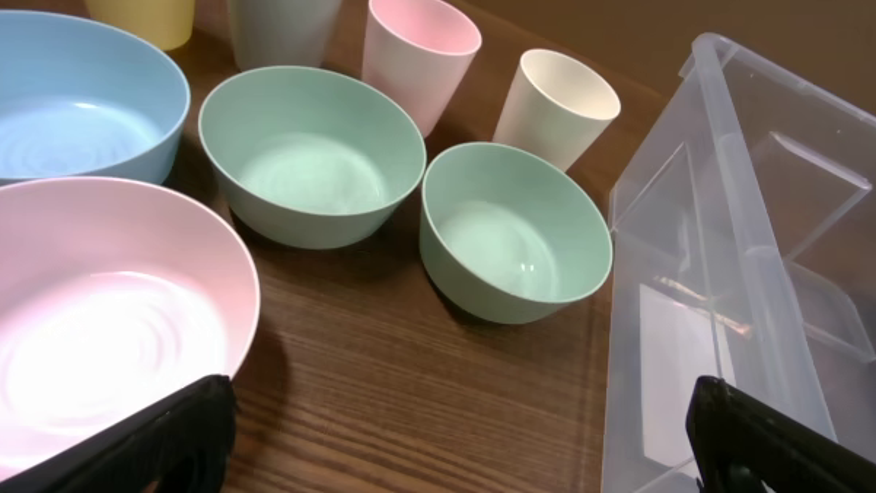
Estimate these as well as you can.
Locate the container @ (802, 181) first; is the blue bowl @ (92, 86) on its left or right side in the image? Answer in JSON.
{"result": "left"}
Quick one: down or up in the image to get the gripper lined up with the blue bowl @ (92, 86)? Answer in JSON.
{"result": "up"}
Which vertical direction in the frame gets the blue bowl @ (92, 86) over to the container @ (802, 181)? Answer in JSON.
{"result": "down"}
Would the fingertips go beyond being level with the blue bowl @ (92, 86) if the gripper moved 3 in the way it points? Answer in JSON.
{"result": false}
